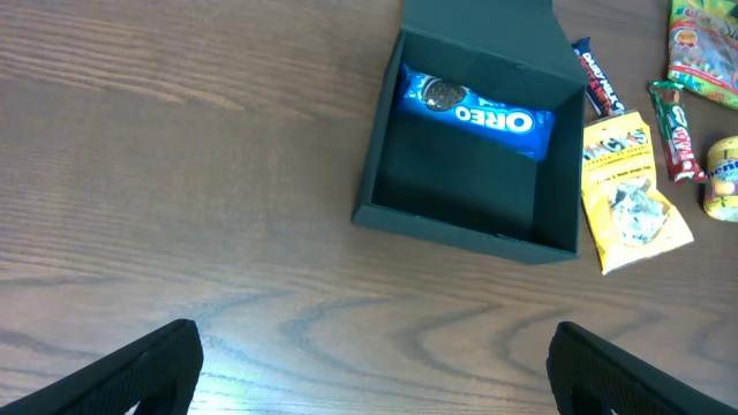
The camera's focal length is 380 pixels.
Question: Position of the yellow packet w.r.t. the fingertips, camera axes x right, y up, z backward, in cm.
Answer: (29.1, 1.3, -30.7)

